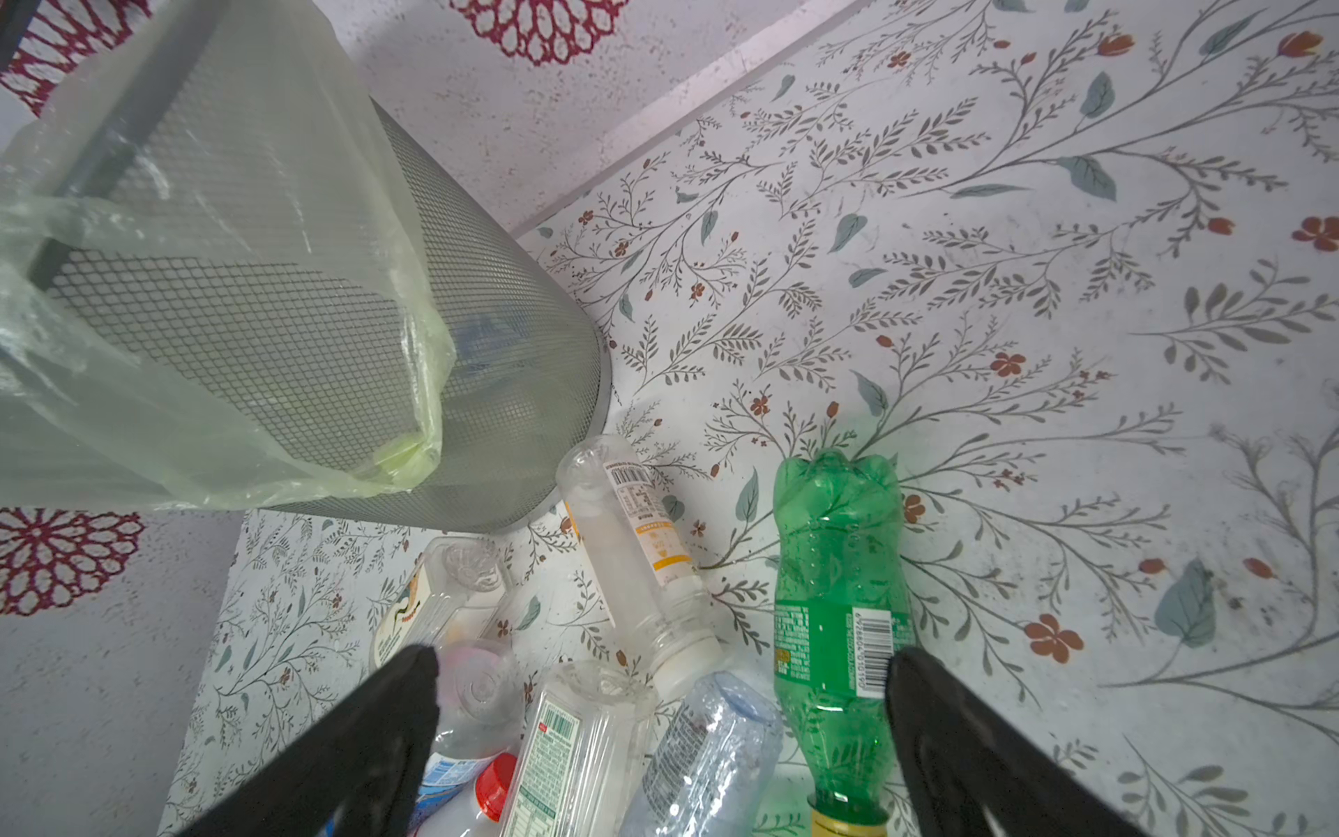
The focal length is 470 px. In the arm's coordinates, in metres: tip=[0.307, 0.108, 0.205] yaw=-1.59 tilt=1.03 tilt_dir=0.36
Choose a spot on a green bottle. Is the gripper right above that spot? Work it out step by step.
Green bottle: pixel (834, 616)
Spot straight below the gripper: (826, 662)
Gap right in the picture ≈ 0.006 m
Gap up in the picture ≈ 0.017 m
Picture right, in the arm's axes = (cos(yaw), sin(yaw)) = (cos(-1.59), sin(-1.59)) = (-0.019, -1.000)
Picture up, in the arm's axes = (-sin(yaw), cos(yaw)) = (1.000, -0.019)
Move = gap right * picture right + gap up * picture up = 0.006 * (-0.019, -1.000) + 0.017 * (1.000, -0.019) = (0.017, -0.006) m
New position = tip + move = (0.307, 0.108) + (0.017, -0.006) = (0.324, 0.102) m
Length of the move = sqrt(0.017^2 + (-0.006)^2) = 0.018 m
Lined up (within 0.02 m)? 0.018 < 0.02, so yes
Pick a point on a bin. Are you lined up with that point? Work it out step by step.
Bin: pixel (471, 326)
Spot straight below the gripper: (826, 662)
Gap right in the picture ≈ -0.154 m
Gap up in the picture ≈ 0.163 m
Picture right, in the arm's axes = (cos(yaw), sin(yaw)) = (cos(-1.59), sin(-1.59)) = (-0.019, -1.000)
Picture up, in the arm's axes = (-sin(yaw), cos(yaw)) = (1.000, -0.019)
Move = gap right * picture right + gap up * picture up = -0.154 * (-0.019, -1.000) + 0.163 * (1.000, -0.019) = (0.166, 0.151) m
New position = tip + move = (0.307, 0.108) + (0.166, 0.151) = (0.473, 0.259) m
Length of the move = sqrt(0.166^2 + 0.151^2) = 0.224 m
Lined up (within 0.02 m)? 0.224 >= 0.02, so no
